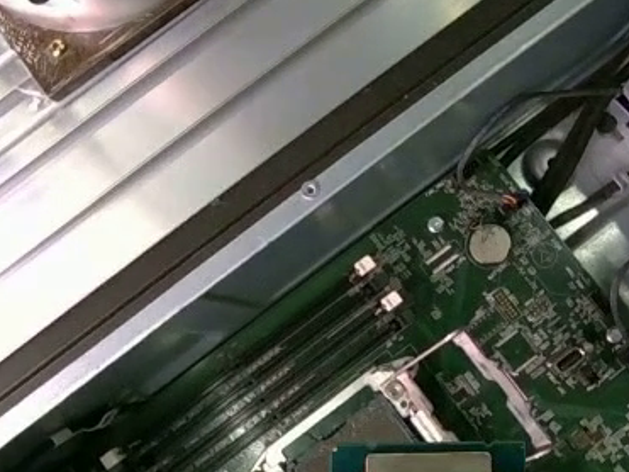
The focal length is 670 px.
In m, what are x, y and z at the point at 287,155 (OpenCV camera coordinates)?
(-0.007, -0.022, 0.185)

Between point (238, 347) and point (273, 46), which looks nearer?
point (238, 347)

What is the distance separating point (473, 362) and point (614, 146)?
0.14m

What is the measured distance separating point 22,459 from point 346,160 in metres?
0.19

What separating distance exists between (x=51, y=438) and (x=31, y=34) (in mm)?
221

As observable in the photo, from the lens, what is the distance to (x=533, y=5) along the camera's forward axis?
0.596 ft

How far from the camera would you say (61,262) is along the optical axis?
0.38 metres

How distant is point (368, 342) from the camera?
1.042 ft

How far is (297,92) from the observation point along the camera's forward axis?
37.2 cm

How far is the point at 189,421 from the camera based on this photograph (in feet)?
1.07

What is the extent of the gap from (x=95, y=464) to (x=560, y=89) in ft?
0.95

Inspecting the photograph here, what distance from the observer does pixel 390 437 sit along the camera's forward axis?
31.0 centimetres

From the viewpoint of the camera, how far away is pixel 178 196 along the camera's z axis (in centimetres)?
37.3

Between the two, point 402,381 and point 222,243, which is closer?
point 222,243

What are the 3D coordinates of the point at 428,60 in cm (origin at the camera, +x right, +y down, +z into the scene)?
(3.1, -4.8, 18.3)

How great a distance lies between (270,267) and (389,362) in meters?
0.09

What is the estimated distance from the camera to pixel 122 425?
331 mm

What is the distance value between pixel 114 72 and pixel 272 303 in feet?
0.53

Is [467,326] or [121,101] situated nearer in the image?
[467,326]

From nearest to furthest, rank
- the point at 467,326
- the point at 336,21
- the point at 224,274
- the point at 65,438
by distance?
the point at 224,274
the point at 65,438
the point at 467,326
the point at 336,21

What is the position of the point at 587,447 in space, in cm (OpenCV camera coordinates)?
(12.9, 10.0, 30.1)

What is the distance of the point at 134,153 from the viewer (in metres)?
0.38

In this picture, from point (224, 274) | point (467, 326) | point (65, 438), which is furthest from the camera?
point (467, 326)
